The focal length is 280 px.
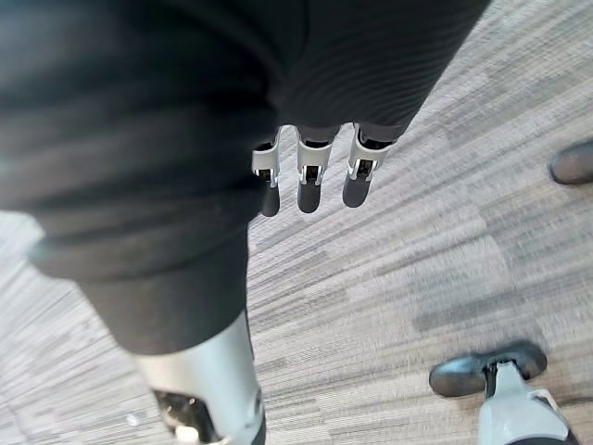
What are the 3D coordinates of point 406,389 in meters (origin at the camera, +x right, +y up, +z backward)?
(0.246, -0.325, -0.590)

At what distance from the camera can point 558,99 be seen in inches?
17.90

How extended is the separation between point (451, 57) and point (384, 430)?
2.429 ft

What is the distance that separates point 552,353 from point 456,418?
0.698 ft

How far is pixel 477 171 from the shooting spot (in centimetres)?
51.2

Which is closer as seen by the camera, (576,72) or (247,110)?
(247,110)

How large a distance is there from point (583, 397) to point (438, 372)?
8.72 inches

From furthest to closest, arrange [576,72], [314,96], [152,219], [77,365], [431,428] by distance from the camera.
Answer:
[77,365], [431,428], [576,72], [314,96], [152,219]

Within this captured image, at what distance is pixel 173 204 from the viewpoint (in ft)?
0.171

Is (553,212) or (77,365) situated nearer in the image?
(553,212)

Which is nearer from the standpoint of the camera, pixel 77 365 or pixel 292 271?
pixel 292 271

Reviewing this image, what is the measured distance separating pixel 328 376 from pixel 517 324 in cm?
40.2

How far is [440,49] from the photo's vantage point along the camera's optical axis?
2.74 inches

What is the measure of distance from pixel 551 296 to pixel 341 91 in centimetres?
60.0

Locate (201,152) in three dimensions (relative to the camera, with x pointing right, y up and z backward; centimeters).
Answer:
(-1.5, 1.4, -4.9)

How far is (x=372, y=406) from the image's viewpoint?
628mm

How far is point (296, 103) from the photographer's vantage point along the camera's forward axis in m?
0.077

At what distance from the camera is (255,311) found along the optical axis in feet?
2.524

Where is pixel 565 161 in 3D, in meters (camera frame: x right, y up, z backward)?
(0.447, 0.118, -0.447)

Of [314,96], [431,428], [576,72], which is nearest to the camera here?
[314,96]

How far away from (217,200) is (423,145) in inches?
23.28

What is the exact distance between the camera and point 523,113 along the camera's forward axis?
0.477 m

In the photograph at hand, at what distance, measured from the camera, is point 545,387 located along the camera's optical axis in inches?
18.83
